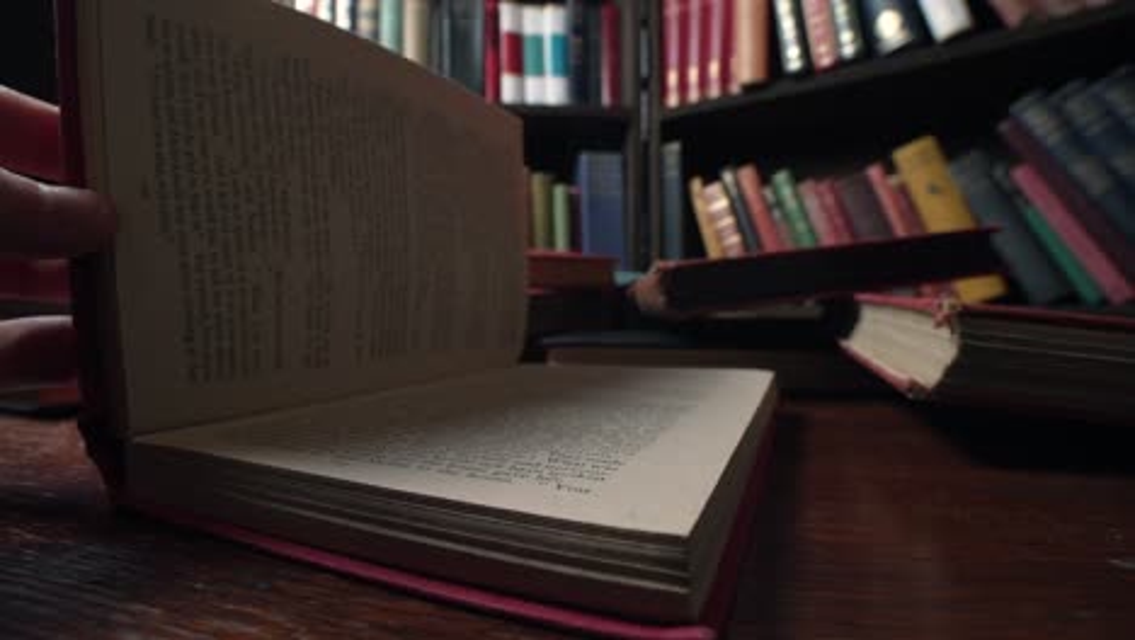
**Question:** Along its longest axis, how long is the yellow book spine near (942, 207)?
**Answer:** That's around 0.200 m.

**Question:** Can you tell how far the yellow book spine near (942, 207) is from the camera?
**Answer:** Close to 0.907 m.

